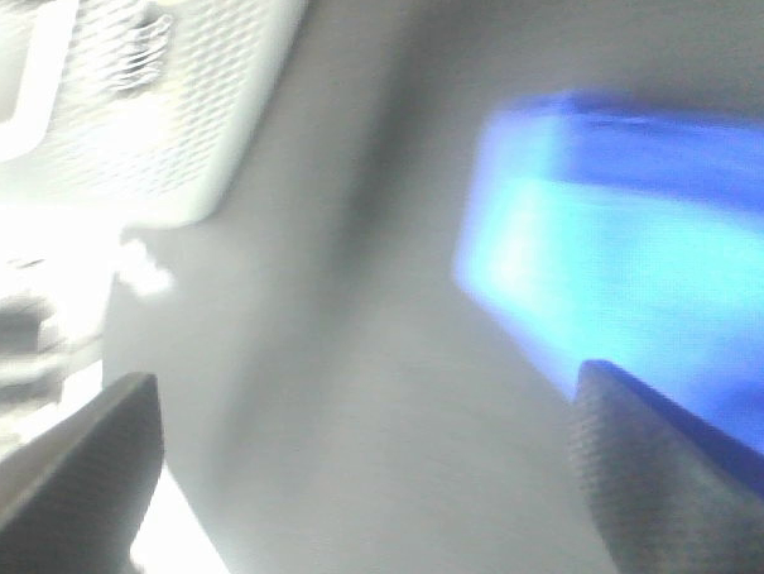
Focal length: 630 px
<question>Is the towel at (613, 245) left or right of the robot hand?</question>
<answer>right</answer>
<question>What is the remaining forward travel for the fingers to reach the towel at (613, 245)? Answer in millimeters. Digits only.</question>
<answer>137</answer>
